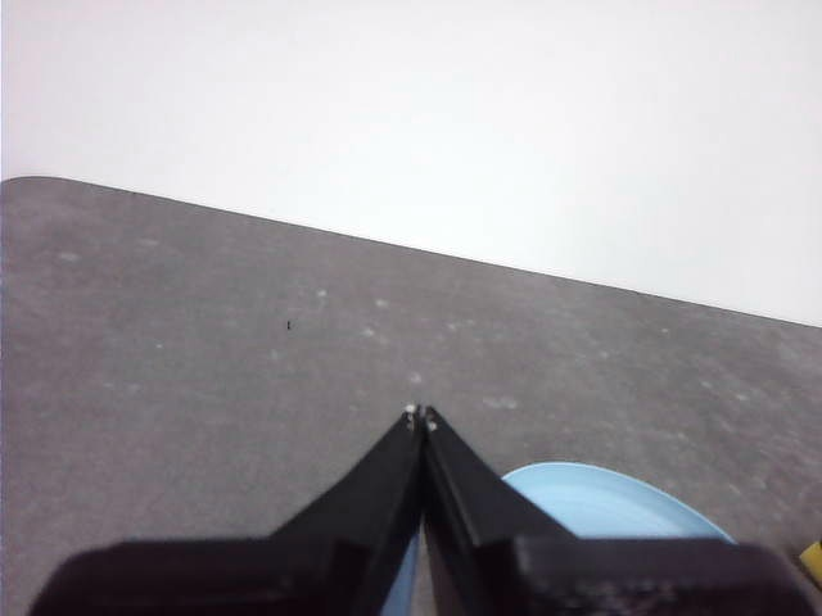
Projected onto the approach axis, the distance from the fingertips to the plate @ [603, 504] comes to 22.7 centimeters.
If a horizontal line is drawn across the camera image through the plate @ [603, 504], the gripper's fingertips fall above it.
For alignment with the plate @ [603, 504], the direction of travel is right.
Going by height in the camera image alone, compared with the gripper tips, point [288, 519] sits lower.
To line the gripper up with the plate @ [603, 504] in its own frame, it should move 13.0 centimeters right and 20.6 centimeters down.
